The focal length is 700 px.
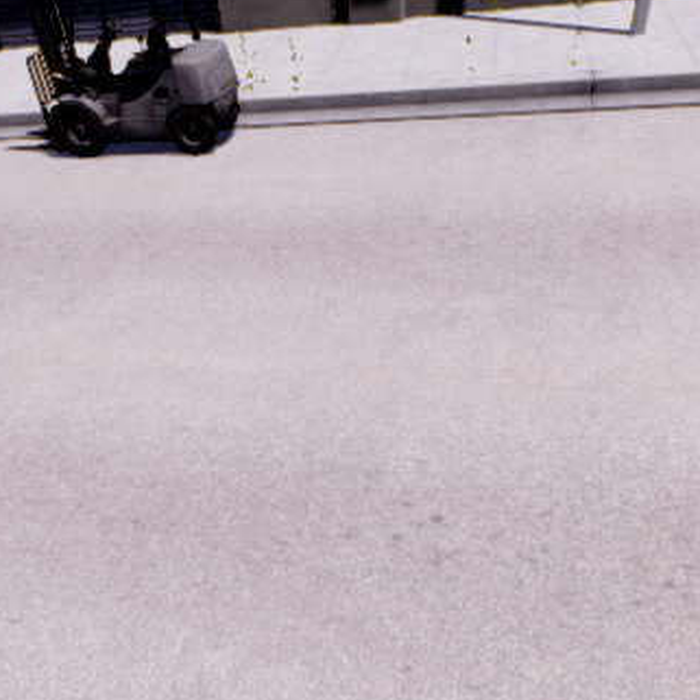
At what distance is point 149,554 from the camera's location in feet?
13.7

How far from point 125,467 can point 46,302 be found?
9.20 feet

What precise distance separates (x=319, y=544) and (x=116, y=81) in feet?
27.6

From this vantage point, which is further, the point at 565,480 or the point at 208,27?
the point at 208,27

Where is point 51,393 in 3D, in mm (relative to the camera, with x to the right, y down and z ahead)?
(-2505, 379, 5619)

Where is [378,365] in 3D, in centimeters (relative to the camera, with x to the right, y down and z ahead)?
(20, 15, 562)

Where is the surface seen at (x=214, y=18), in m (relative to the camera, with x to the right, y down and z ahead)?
(-2.68, -6.26, 14.14)

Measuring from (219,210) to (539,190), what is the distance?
140 inches

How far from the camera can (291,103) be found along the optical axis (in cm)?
1054

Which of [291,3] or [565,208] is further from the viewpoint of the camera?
[291,3]

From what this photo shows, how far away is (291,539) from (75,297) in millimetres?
3963

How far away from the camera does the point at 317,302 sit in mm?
6465

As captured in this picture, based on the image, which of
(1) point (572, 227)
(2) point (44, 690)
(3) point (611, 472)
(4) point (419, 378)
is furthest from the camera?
(1) point (572, 227)

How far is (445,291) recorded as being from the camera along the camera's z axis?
254 inches

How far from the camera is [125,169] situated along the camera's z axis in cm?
960

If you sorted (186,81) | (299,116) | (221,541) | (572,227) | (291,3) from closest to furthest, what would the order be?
(221,541), (572,227), (186,81), (299,116), (291,3)

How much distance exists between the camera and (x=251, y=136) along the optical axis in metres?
10.1

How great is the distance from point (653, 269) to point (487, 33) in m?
7.09

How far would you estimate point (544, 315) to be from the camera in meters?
6.02

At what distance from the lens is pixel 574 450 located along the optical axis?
4.71 m

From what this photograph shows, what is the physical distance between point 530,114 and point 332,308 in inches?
196

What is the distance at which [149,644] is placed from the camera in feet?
12.0

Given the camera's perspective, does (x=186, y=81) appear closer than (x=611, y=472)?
No
